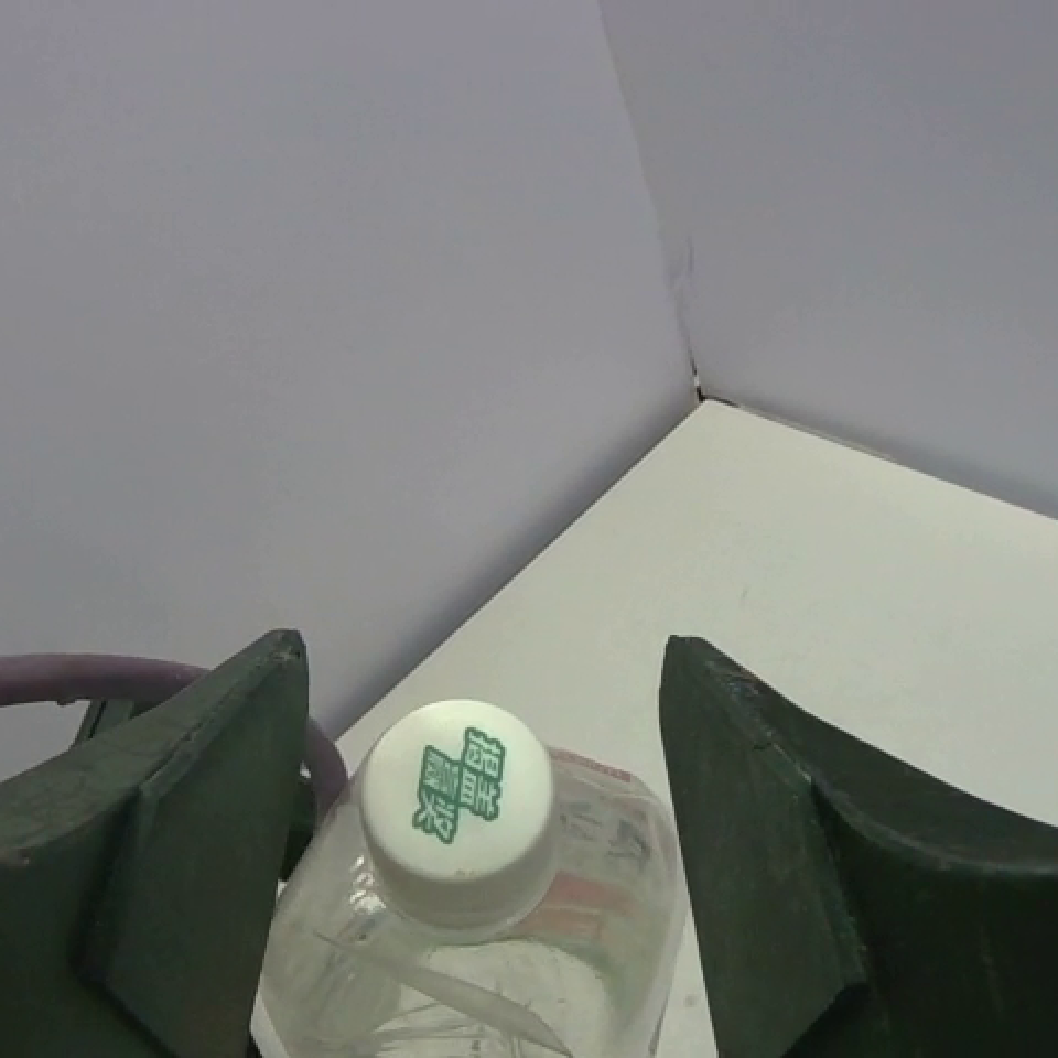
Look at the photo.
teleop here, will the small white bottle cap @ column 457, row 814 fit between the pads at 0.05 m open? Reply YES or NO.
YES
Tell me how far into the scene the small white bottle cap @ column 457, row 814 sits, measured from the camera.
Depth: 14.3 cm.
